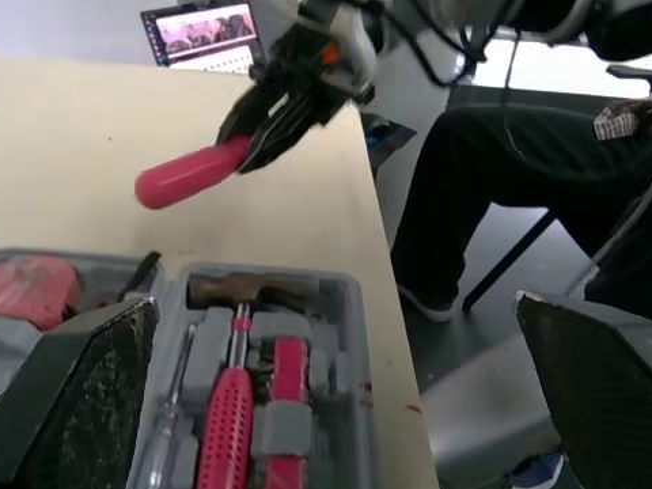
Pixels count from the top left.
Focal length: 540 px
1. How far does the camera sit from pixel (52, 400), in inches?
From where the picture was taken, pixel (52, 400) is about 2.4 inches away.
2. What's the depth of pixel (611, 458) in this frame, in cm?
Pixel (611, 458) lies at roughly 7.7 centimetres from the camera.
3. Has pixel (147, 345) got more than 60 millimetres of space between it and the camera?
yes
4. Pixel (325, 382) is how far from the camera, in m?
The camera is separated from pixel (325, 382) by 0.281 metres.
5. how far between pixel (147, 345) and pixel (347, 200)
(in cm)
Measured in 3D, the distance from pixel (147, 345) to pixel (347, 200) is 38.2 centimetres.
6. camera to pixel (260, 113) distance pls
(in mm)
The estimated depth of pixel (260, 113) from the camera is 332 millimetres.
